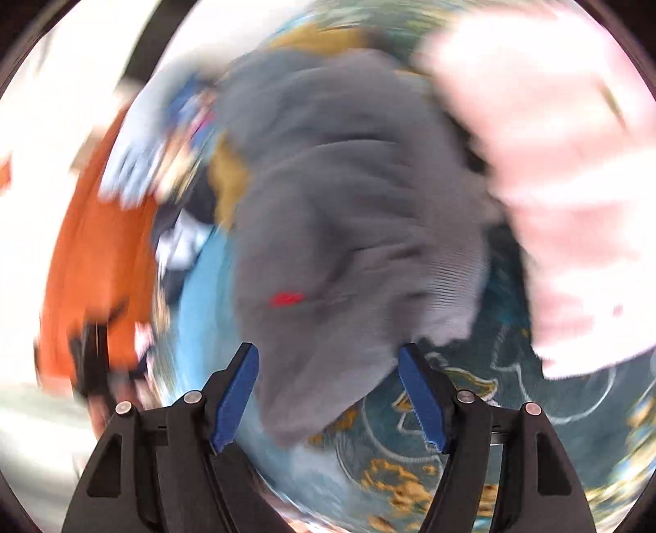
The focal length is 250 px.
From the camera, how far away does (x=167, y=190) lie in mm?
1054

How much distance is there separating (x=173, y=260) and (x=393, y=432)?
574 mm

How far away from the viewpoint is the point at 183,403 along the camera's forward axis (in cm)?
6.7

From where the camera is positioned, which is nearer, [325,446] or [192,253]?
[325,446]

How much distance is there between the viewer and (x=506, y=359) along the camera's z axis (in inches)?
4.71

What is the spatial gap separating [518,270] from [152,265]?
4.258 ft

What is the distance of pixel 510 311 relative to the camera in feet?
0.40

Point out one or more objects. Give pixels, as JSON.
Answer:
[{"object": "small red tag", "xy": [286, 298]}]

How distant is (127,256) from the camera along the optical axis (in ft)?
3.00

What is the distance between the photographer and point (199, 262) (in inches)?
21.22

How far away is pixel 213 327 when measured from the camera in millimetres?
420

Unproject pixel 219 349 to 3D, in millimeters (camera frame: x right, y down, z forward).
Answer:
(-179, 111, 387)

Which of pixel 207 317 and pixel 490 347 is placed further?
pixel 207 317

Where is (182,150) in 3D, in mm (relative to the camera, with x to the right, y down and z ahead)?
(-637, -583, 871)

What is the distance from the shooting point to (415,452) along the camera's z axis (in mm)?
147

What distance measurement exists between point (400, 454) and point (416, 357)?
0.11m

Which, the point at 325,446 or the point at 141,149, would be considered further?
the point at 141,149

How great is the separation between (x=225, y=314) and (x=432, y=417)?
380 millimetres
